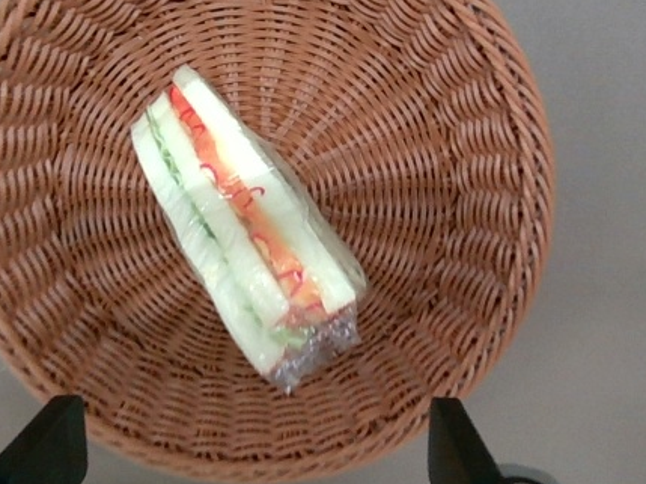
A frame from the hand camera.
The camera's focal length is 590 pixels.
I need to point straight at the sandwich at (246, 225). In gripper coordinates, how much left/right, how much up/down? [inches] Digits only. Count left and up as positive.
[0.4, 1.5]
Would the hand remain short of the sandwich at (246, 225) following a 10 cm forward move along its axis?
no
